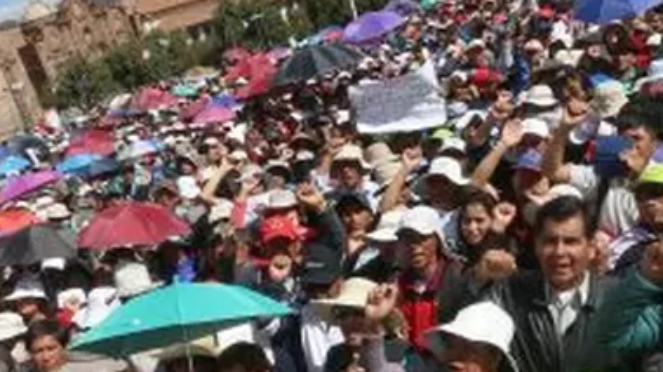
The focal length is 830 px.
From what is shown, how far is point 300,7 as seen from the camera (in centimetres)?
6401

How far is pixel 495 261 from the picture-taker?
4322 millimetres

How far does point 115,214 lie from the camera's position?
27.4ft

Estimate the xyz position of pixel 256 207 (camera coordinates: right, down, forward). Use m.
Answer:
(-0.74, 0.23, 8.27)

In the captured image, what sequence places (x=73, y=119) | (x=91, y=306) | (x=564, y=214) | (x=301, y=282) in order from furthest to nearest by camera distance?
(x=73, y=119) → (x=91, y=306) → (x=301, y=282) → (x=564, y=214)

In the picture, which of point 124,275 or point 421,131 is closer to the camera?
point 124,275

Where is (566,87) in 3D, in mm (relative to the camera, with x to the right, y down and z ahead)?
(2184, -898, 7846)

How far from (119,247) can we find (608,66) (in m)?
5.86

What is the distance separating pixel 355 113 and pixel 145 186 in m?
6.42

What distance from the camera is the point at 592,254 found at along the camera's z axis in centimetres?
399

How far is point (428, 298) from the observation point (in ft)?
15.6

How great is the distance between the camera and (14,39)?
249 ft

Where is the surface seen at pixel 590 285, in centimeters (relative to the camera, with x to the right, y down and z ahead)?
(124, 48, 394)

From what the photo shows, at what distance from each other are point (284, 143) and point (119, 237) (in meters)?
7.53

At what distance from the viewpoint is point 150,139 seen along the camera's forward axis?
65.9 feet

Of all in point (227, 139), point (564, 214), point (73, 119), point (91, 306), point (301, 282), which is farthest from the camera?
point (73, 119)

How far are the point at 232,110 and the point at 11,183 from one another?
511 centimetres

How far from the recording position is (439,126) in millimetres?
10687

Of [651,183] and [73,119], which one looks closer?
[651,183]

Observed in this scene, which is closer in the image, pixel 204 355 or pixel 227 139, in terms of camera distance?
pixel 204 355

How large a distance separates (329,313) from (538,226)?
1354 millimetres

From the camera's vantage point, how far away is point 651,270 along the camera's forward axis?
3.46m

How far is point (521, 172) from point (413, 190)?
52.1 inches
